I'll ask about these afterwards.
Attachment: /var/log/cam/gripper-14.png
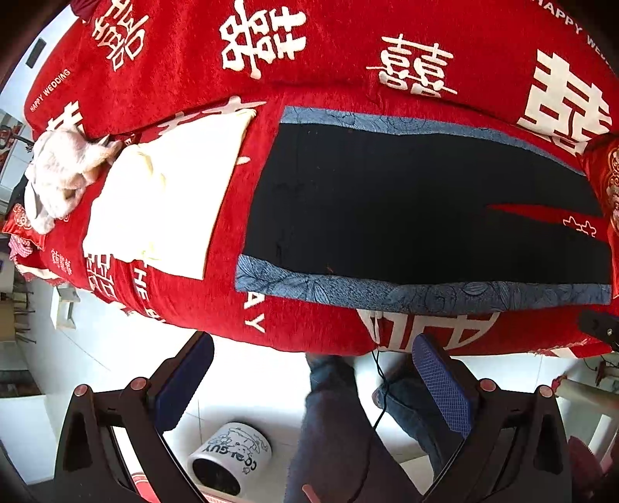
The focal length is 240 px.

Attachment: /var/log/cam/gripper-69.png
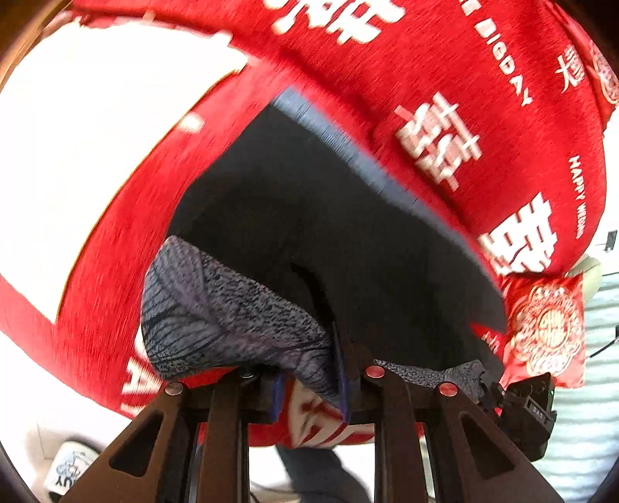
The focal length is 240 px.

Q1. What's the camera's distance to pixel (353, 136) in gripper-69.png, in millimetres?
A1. 350 mm

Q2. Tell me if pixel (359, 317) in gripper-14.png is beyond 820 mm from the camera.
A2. no

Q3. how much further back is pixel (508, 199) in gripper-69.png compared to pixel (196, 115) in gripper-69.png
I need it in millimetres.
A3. 209 mm

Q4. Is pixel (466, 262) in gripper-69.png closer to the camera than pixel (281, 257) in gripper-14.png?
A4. no

